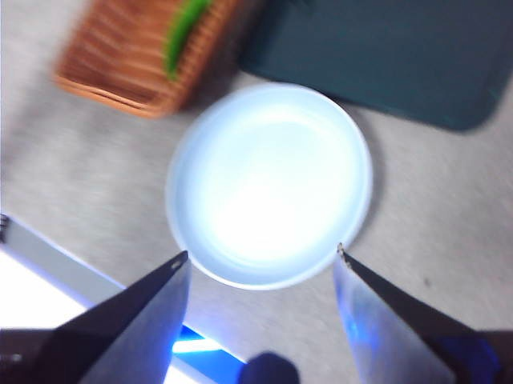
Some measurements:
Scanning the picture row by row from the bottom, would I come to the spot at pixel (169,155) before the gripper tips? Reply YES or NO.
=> NO
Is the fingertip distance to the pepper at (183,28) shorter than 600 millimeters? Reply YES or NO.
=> YES
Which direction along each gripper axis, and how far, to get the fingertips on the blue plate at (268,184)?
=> 6 millimeters right; 53 millimeters down; 226 millimeters forward
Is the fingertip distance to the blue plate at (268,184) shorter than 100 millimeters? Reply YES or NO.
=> NO
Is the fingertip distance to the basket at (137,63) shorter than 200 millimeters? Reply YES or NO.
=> NO
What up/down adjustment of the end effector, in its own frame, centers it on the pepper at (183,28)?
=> 95 millimeters up
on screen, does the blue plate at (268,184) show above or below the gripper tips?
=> above
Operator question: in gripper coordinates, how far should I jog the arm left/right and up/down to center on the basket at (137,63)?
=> 159 millimeters left; 57 millimeters up
